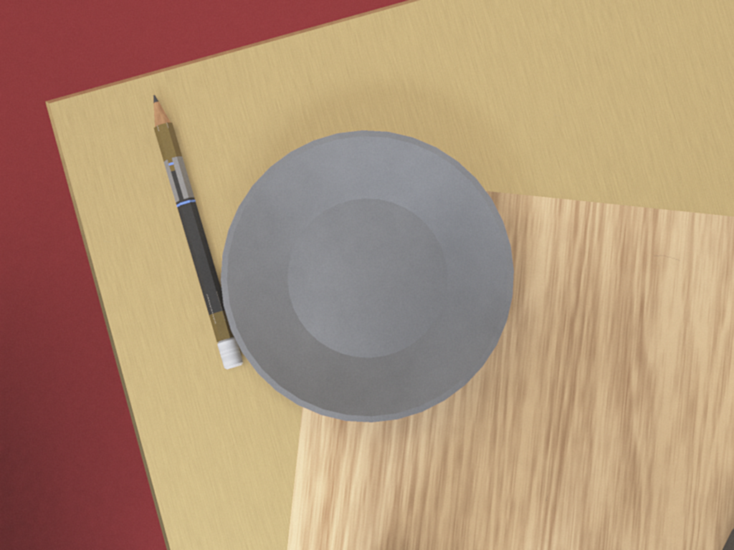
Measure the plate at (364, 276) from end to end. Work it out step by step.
Real size ≈ 14.4 cm
Edges: (236, 341), (497, 211)
Apparent size = √((497 − 236)² + (341 − 211)²) = 292 px
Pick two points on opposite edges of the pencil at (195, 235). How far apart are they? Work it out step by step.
Real size ≈ 14.4 cm
Edges: (154, 95), (234, 366)
Apparent size = √((234 − 154)² + (366 − 95)²) = 283 px
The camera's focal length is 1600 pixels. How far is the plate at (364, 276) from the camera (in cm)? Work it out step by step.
Distance from the camera = focal length × real size ÷ apparent size = 1600 × 14.4 ÷ 292 = 78.9 cm
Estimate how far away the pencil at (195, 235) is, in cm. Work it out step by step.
Distance from the camera = focal length × real size ÷ apparent size = 1600 × 14.4 ÷ 283 = 81.4 cm
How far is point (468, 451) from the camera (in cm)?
80.8
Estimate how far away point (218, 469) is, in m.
0.809
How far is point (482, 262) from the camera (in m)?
0.799
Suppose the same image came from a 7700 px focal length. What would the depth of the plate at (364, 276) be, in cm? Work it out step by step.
Distance from the camera = focal length × real size ÷ apparent size = 7700 × 14.4 ÷ 292 = 379.7 cm
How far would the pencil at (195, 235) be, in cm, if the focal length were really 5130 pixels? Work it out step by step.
Distance from the camera = focal length × real size ÷ apparent size = 5130 × 14.4 ÷ 283 = 261.0 cm
